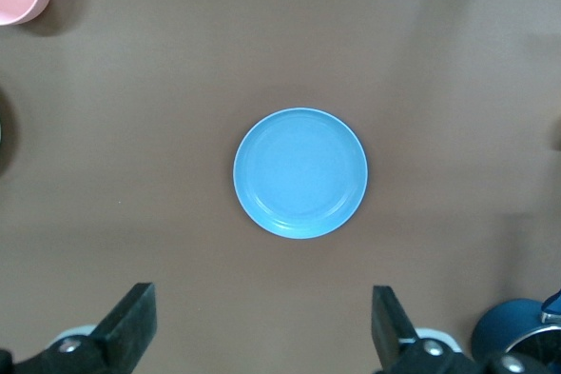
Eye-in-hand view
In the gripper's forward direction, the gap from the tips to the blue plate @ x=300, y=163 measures 39.7 cm.
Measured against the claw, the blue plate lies right.
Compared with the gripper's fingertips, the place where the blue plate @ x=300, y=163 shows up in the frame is higher.
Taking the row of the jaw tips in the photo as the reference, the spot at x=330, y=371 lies below it.
